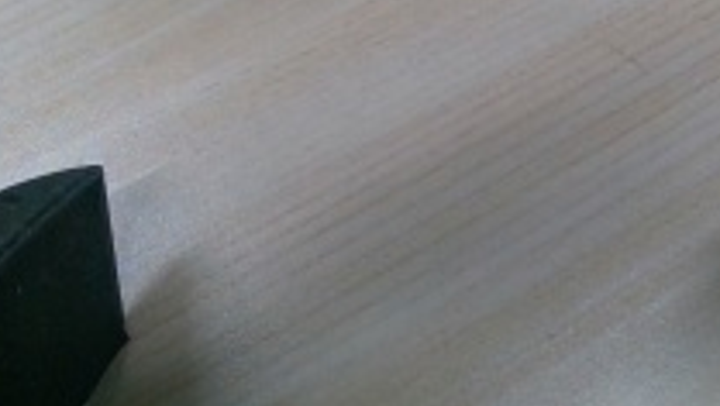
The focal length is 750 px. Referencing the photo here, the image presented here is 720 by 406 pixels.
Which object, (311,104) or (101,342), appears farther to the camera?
(311,104)

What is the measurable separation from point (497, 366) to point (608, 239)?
0.02 meters

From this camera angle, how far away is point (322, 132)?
113 millimetres

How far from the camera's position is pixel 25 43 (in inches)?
4.83

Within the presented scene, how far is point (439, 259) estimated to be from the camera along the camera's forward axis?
0.344 ft

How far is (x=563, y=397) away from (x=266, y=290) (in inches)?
1.65

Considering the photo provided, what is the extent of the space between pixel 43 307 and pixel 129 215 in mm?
37

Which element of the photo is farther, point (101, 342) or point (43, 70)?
point (43, 70)

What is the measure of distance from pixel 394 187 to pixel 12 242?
0.177 ft

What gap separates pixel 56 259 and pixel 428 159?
5.4cm

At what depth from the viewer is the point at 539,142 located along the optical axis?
0.363 feet

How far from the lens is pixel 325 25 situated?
0.397 feet

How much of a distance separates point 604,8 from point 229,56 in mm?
62

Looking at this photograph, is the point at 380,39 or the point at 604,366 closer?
the point at 604,366

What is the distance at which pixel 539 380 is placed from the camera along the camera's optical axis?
0.321 feet

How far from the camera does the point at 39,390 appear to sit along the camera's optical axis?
74 mm

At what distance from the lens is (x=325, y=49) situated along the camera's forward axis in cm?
11.9

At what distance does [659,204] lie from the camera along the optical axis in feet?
0.35

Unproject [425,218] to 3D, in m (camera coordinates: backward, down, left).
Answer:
(-0.107, 0.002, -0.010)

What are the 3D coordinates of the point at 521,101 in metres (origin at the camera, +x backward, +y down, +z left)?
(-0.114, -0.016, -0.025)

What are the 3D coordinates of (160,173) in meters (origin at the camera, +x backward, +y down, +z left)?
(-0.112, -0.004, 0.029)
